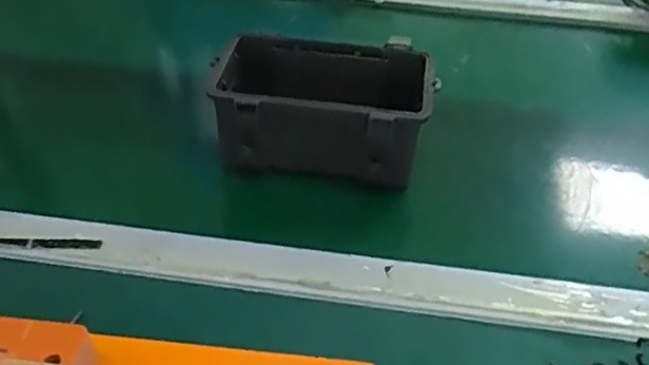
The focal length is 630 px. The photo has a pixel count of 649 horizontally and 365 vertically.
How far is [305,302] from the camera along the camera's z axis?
44.0 cm

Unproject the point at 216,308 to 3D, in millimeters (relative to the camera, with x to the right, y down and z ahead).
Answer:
(-77, 90, 450)

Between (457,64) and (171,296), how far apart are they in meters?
0.394

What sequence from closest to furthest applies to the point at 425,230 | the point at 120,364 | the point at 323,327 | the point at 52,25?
1. the point at 120,364
2. the point at 323,327
3. the point at 425,230
4. the point at 52,25

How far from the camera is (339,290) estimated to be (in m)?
0.442

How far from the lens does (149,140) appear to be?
2.201 feet

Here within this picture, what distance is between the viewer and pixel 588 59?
2.333 feet

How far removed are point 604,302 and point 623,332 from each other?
0.96 inches

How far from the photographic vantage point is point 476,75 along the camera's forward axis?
68.2cm

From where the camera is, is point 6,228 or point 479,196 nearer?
point 6,228

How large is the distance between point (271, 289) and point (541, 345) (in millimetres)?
185

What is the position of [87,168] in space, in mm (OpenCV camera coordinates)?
(-253, -15, 672)

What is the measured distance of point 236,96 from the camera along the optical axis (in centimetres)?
47.9

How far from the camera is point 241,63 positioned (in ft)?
1.782

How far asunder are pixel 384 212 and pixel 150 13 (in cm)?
46.3

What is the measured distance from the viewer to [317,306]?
17.31 inches

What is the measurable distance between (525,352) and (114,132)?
0.469 meters

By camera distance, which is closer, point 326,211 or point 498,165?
point 326,211

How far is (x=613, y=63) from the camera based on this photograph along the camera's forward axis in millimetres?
711

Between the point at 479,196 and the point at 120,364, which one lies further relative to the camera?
the point at 479,196

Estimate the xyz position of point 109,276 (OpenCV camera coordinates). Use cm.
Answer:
(-15.5, 6.8, 45.2)

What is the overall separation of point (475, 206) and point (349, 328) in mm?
232

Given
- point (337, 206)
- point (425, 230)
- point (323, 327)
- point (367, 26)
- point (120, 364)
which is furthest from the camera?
point (367, 26)
